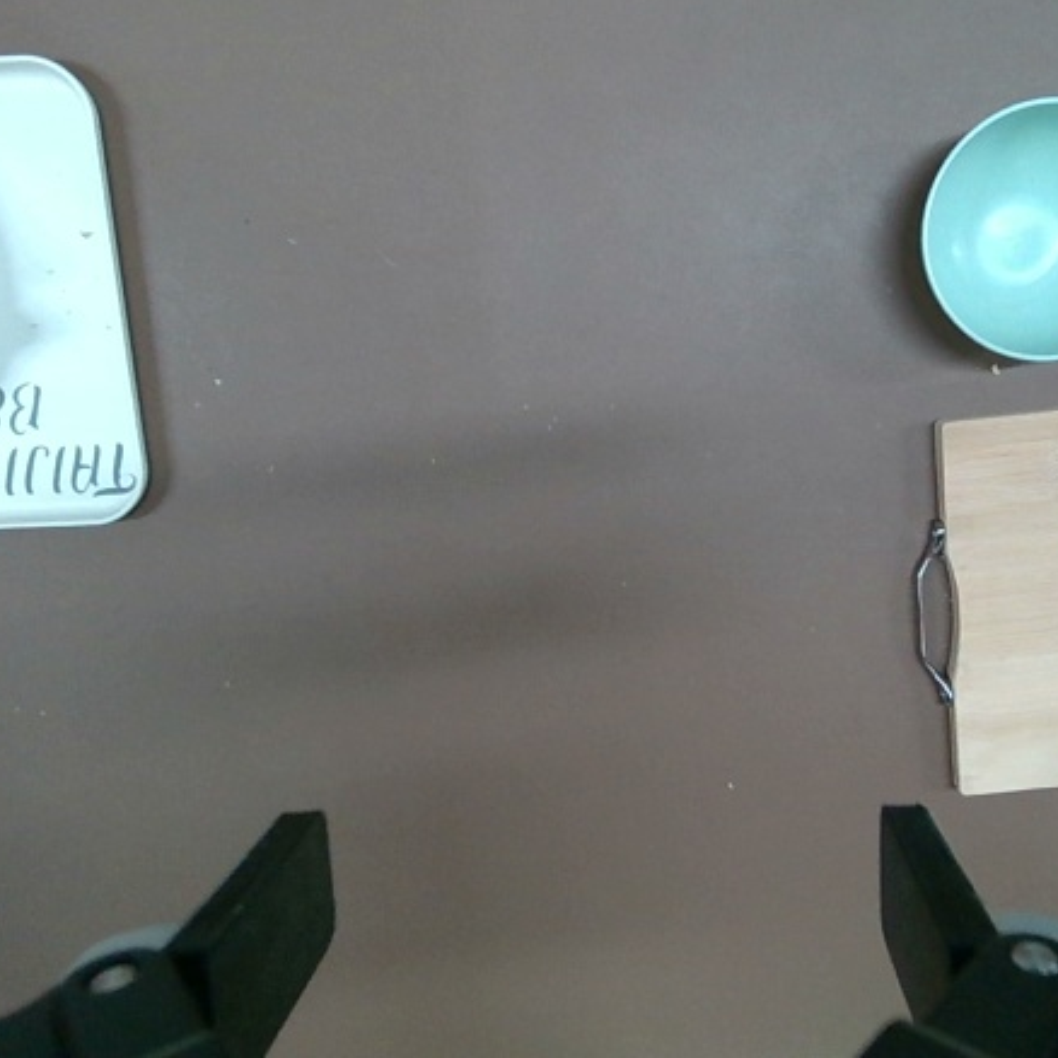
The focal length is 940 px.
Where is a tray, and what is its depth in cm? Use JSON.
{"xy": [22, 436], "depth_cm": 55.5}
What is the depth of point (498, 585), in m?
0.570
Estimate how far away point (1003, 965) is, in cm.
10.3
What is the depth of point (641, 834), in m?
0.598
